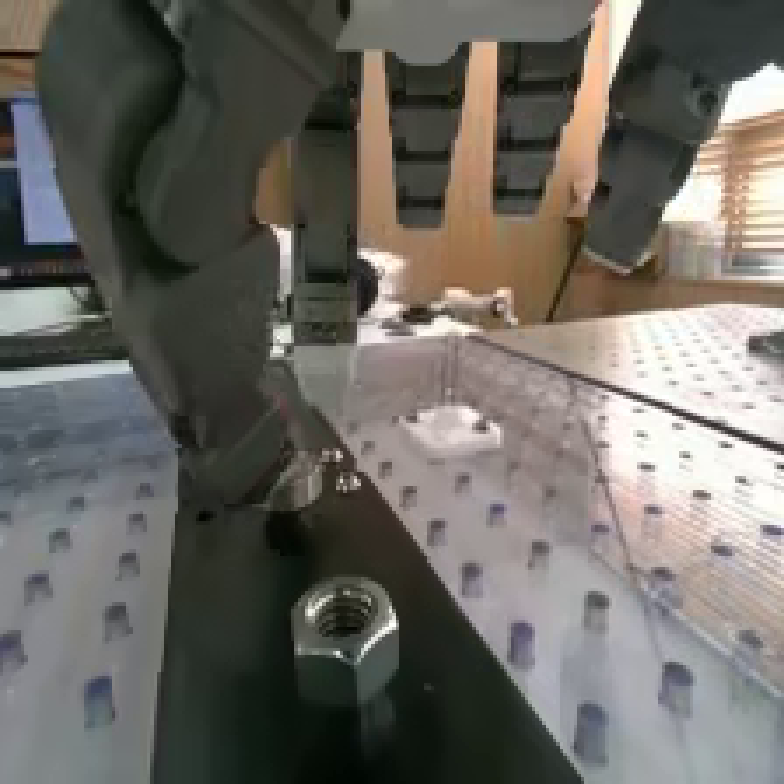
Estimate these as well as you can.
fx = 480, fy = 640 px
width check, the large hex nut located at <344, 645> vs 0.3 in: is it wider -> Yes.
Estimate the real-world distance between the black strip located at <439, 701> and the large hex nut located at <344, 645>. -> 1.0 in.
